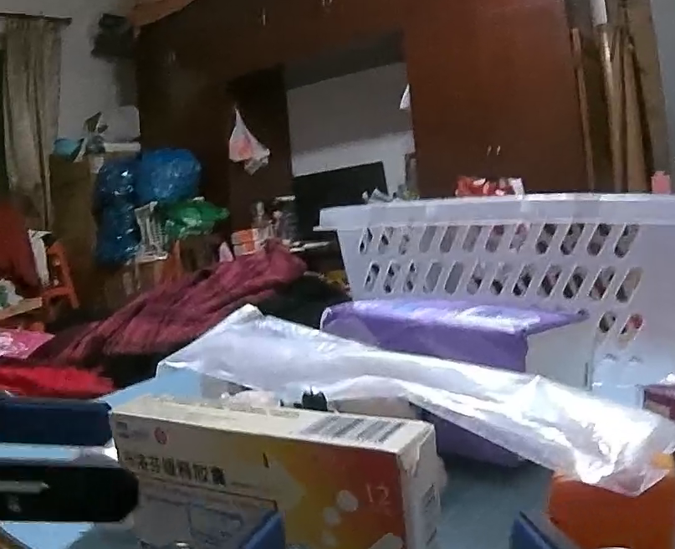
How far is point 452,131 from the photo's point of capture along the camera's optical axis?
8.675ft

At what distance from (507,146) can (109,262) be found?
88.23 inches

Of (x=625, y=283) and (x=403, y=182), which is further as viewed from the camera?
(x=403, y=182)

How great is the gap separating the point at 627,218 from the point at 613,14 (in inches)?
113.08

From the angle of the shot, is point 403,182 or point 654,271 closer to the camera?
point 654,271

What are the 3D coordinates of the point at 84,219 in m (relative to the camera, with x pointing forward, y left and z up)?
(3.565, 1.532, 0.370)

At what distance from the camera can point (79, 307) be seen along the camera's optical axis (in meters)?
3.51

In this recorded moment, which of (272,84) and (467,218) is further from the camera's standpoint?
(272,84)

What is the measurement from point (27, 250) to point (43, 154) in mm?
800

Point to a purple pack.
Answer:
(457,325)

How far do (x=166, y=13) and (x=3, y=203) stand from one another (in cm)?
148.5

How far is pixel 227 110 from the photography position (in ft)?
11.15

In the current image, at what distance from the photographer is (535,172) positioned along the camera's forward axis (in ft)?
8.04

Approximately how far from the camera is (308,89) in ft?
11.85

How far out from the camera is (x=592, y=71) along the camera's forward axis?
243.0 cm

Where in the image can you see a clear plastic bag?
(449, 392)

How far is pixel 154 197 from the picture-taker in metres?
3.26

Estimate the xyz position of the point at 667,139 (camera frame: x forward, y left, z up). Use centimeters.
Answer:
(238.2, -139.1, 63.1)

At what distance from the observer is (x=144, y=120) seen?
3.79 meters

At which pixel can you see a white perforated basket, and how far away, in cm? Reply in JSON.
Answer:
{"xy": [532, 267], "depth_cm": 33.1}
